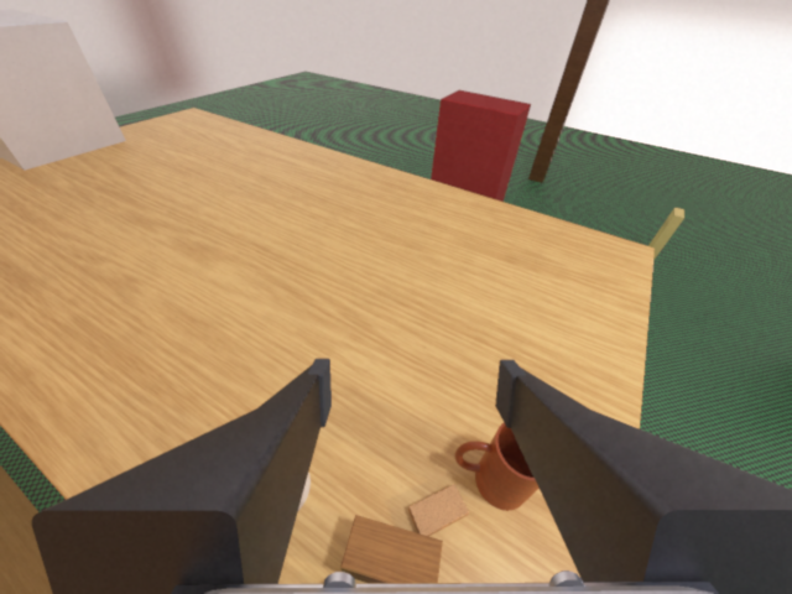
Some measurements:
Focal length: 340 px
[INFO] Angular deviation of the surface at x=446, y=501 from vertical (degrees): 90
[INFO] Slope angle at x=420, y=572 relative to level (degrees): 0
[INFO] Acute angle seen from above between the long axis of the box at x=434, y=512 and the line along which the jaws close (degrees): 24
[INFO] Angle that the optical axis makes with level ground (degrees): 44
